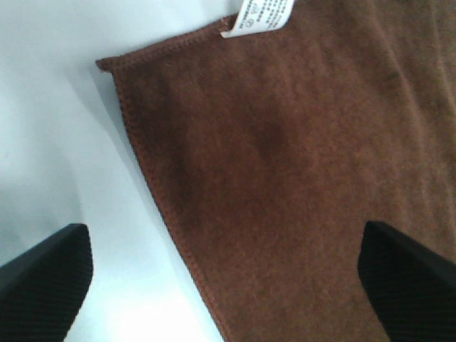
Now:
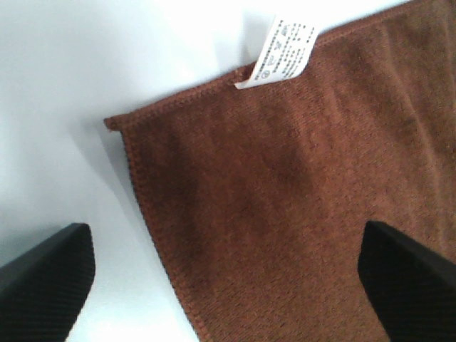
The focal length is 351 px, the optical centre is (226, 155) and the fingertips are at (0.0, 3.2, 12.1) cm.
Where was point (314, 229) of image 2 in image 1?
[299, 176]
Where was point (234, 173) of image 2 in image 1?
[222, 120]
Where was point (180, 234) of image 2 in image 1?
[171, 175]
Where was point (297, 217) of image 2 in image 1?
[283, 165]
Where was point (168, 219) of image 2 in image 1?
[159, 160]
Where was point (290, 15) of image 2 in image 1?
out of view
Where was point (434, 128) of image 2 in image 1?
[419, 84]
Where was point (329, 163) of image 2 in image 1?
[314, 114]
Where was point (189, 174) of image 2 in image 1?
[179, 119]
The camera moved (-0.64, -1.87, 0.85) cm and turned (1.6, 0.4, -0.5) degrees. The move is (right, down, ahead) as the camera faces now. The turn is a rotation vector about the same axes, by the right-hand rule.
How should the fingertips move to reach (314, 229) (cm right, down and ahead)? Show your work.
Match in image 1: (299, 176)
Lens distortion: small
Without the rotation = (299, 176) rotated by (-1.6, -0.4, 0.5) degrees = (296, 186)
Shift in y = 186 - 229 = -43 px
Pixels from centre = 186 - 155 = 31 px
Depth = (focal length * move down - pixels from centre * move ahead) / shift = (351 * (-1.87) - 31 * 0.85) / (-43) = (-656.37 - 26.35) / (-43) = -682.72 / (-43) = 15.9 cm
Right of the camera = (x - centre x) * depth / focal length = (314 - 226) * 15.9 / 351 = 4.0 cm
Down from the camera = (y - centre y) * depth / focal length = (229 - 155) * 15.9 / 351 = 3.4 cm
From the fingertips = (right, down, depth) - fingertips = (4.0, 3.4, 15.9) - (0.0, 3.2, 12.1) = (4.0, 0.2, 3.8) cm
Would the fingertips close on that exact spot? no
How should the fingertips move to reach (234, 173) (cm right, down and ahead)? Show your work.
Match in image 1: (222, 120)
Lens distortion: small
Without the rotation = (222, 120) rotated by (-1.6, -0.4, 0.5) degrees = (220, 130)
Shift in y = 130 - 173 = -43 px
Pixels from centre = 130 - 155 = -25 px
Depth = (focal length * move down - pixels from centre * move ahead) / shift = (351 * (-1.87) - (-25) * 0.85) / (-43) = (-656.37 - (-21.25)) / (-43) = -635.12 / (-43) = 14.8 cm
Right of the camera = (x - centre x) * depth / focal length = (234 - 226) * 14.8 / 351 = 0.3 cm
Down from the camera = (y - centre y) * depth / focal length = (173 - 155) * 14.8 / 351 = 0.8 cm
From the fingertips = (right, down, depth) - fingertips = (0.3, 0.8, 14.8) - (0.0, 3.2, 12.1) = (0.3, -2.4, 2.7) cm
Would the fingertips close on that exact spot? no
